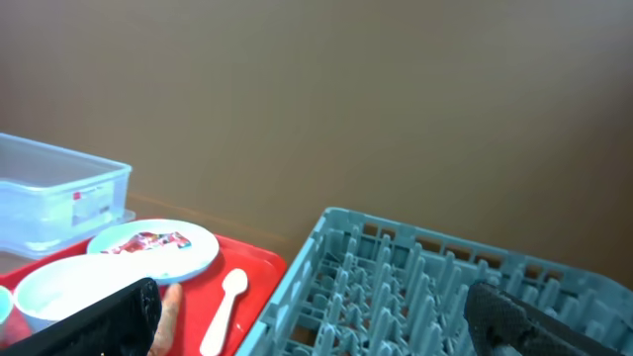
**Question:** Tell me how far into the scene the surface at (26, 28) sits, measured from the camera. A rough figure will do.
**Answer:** 0.70 meters

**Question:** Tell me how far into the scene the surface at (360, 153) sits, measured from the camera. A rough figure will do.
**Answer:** 0.60 meters

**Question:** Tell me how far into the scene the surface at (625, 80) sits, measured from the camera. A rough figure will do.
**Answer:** 0.49 meters

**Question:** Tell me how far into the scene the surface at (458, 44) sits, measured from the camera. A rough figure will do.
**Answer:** 0.53 meters

